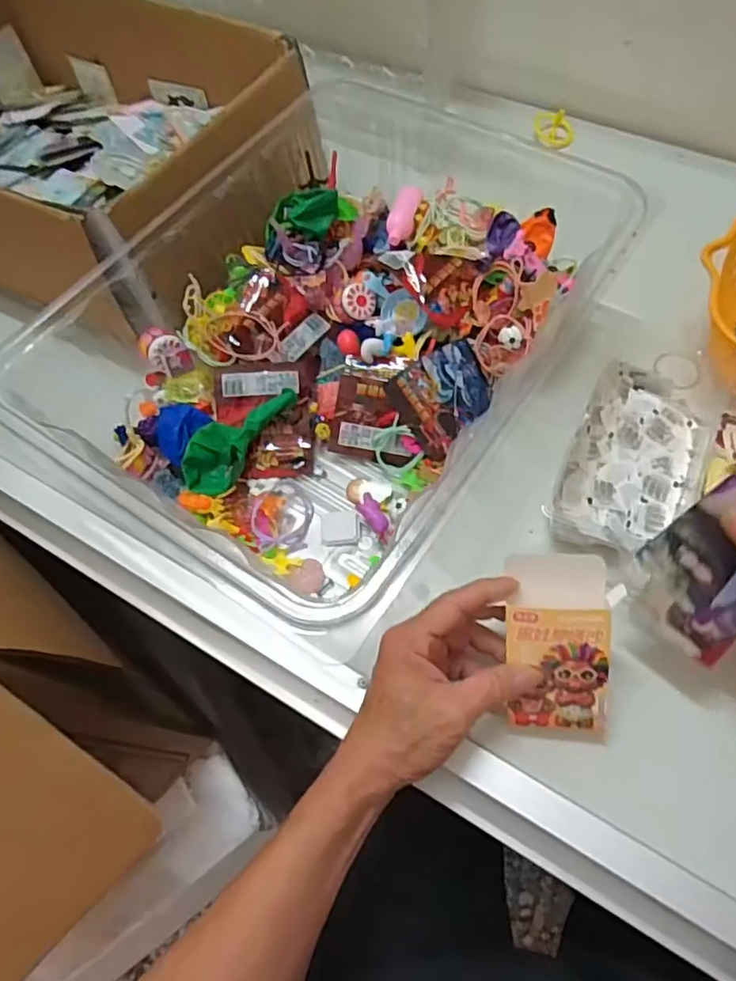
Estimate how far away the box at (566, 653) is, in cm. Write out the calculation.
Edges: (555, 552), (555, 730)
True size ≈ 11.7 cm
Size in the image = 730 - 552 = 178 px
Focal length ≈ 600 px
Depth = focal length * true size / size in the image = 600 * 11.7 / 178 = 39.4 cm
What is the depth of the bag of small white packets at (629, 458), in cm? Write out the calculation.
Edges: (655, 373), (592, 546)
True size ≈ 15.3 cm
Size in the image = sqrt((655 - 592)^2 + (546 - 373)^2) = 184 px
Depth = focal length * true size / size in the image = 600 * 15.3 / 184 = 49.9 cm
